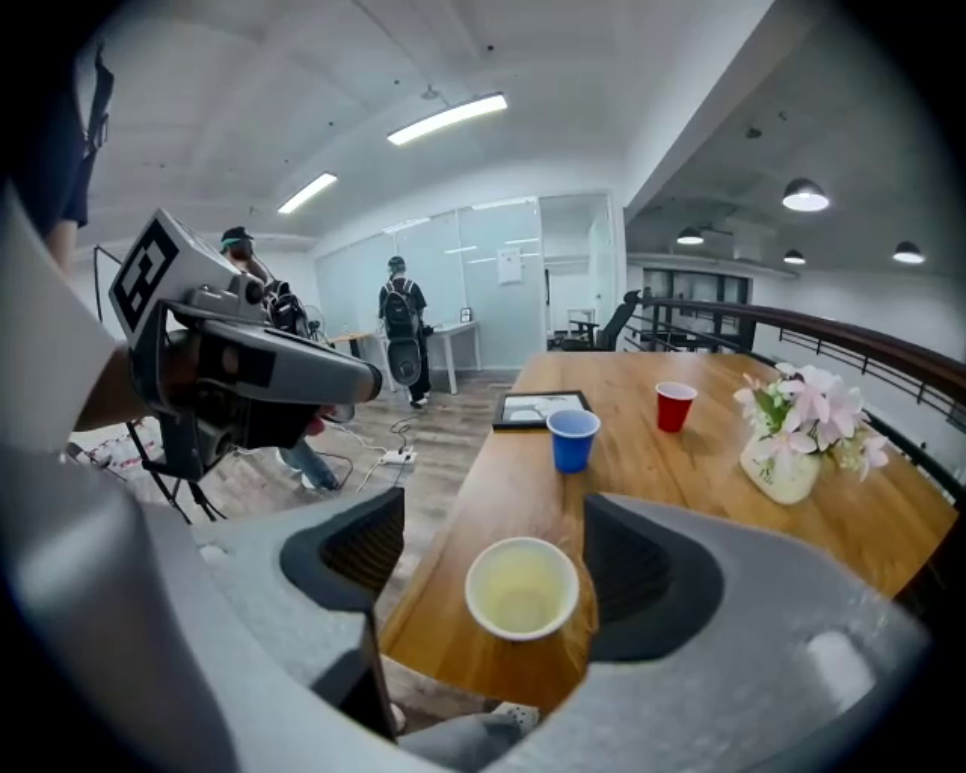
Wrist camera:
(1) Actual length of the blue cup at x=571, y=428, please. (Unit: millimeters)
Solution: 93mm.
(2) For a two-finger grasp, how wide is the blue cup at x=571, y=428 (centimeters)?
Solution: 5.8cm.
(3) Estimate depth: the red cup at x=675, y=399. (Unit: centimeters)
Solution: 33.2cm.
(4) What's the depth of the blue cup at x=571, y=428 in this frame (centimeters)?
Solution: 33.7cm.
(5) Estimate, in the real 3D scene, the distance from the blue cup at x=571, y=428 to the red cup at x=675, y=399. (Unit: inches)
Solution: 8.0in.
